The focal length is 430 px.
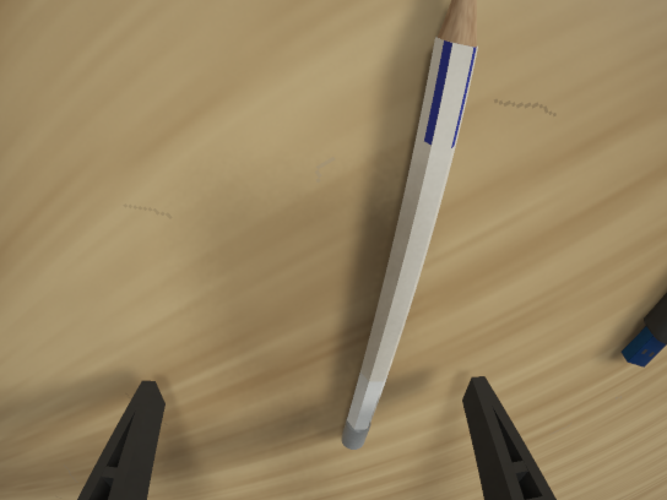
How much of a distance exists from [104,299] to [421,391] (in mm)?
85

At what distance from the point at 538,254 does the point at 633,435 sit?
0.149 m

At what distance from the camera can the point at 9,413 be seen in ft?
0.378

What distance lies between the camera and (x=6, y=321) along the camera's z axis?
0.293ft

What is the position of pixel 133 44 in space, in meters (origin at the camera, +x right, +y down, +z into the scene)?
(-0.031, -0.032, 0.057)

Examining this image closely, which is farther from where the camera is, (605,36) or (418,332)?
(418,332)

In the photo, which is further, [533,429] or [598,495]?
[598,495]

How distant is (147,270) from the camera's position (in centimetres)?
8.3

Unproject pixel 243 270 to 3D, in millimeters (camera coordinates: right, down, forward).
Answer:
(-18, 4, 85)

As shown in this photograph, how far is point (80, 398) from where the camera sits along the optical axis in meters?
0.109

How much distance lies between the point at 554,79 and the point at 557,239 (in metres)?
0.036

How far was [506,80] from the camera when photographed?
2.57 inches

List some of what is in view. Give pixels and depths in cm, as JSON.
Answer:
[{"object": "pencil", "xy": [419, 197], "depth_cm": 7.0}]

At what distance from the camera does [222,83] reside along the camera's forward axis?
63mm

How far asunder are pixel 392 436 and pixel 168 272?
0.088 m

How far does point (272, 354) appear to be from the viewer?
0.100 m

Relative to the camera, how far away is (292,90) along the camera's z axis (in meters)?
0.065

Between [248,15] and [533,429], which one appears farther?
[533,429]
